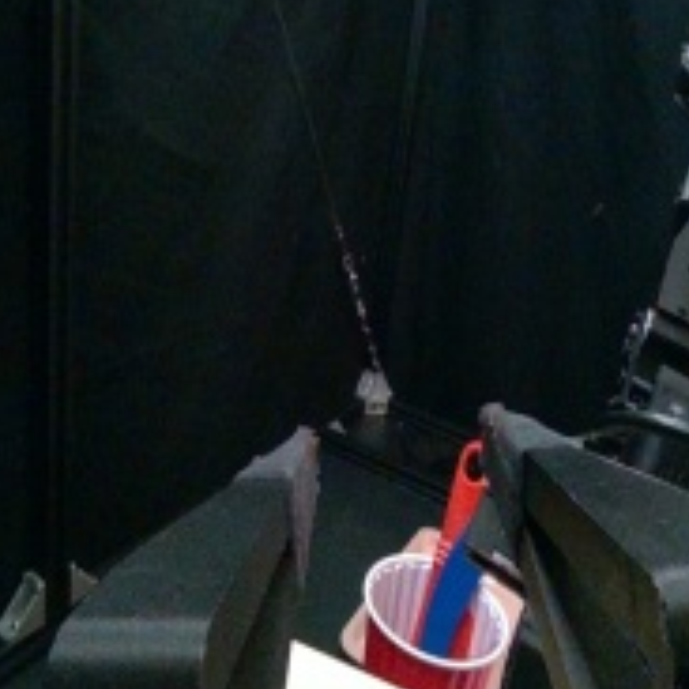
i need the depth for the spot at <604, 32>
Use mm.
665
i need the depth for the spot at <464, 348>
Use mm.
780
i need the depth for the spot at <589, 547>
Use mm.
89
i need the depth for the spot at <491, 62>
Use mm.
718
